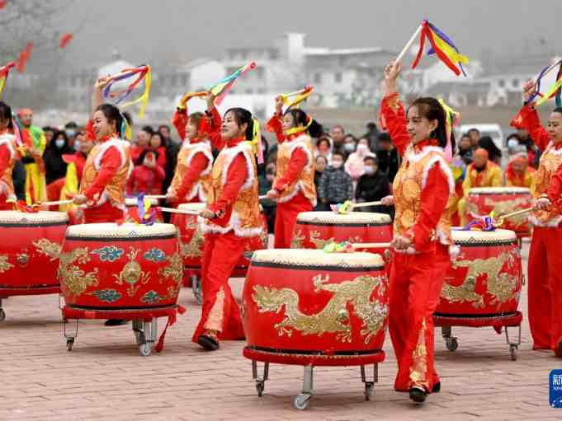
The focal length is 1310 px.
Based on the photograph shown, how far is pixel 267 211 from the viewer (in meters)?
17.9

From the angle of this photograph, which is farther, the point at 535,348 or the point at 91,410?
the point at 535,348

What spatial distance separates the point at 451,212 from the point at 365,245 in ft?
29.8

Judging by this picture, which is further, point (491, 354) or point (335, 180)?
point (335, 180)

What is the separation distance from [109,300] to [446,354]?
224 cm

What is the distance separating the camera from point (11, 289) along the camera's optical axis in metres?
9.71

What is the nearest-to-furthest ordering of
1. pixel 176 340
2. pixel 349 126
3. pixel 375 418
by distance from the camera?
pixel 375 418 → pixel 176 340 → pixel 349 126

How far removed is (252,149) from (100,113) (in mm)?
1456

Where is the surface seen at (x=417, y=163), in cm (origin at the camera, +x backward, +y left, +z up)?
(-705, -74, 25)

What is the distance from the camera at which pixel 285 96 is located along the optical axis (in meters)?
12.0

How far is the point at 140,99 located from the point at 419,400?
15.5 ft

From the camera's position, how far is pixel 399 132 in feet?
24.4

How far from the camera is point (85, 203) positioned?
9.54 m

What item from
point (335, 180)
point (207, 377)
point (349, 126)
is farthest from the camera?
point (349, 126)

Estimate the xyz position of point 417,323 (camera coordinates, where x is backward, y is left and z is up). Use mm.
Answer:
(-6912, -718, -596)

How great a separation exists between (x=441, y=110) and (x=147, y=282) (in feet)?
7.92

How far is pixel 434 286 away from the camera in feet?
23.0

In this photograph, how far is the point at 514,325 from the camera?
27.7 ft

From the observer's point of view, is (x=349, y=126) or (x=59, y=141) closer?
(x=59, y=141)

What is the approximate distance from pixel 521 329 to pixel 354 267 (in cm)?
354

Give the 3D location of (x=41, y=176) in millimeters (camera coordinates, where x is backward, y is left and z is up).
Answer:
(-15564, 2846, 402)

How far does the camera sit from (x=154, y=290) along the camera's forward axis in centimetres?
855

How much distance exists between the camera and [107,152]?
971 centimetres
